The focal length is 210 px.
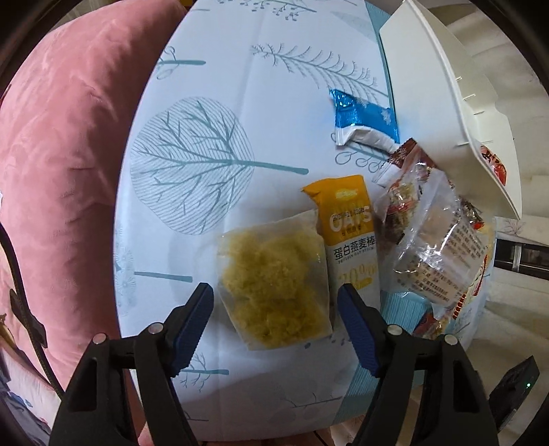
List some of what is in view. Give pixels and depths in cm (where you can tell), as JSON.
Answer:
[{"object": "orange oat bar", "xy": [348, 236], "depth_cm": 13.6}, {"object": "white tray", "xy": [446, 89]}, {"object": "tree-print tablecloth", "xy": [213, 113], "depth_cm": 12.9}]

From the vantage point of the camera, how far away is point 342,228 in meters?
0.134

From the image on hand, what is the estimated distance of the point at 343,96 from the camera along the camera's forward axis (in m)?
0.134

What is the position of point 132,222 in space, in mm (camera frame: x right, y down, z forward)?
(-95, -7, 120)

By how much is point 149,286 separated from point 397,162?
202mm

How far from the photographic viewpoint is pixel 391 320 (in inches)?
7.20

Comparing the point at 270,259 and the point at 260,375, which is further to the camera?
the point at 260,375

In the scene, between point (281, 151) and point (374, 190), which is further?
point (374, 190)

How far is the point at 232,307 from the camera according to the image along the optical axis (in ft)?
0.421

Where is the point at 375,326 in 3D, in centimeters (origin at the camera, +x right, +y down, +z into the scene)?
(4.3, 4.0, 7.6)

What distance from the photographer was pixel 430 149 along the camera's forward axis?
128 millimetres

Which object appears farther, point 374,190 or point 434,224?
point 374,190

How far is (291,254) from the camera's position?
12.5 centimetres

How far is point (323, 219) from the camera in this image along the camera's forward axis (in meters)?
0.133

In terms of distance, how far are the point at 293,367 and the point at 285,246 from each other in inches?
4.57

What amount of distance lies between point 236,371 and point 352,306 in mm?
117

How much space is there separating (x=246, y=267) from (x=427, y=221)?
0.130 m

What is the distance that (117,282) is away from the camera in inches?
4.68
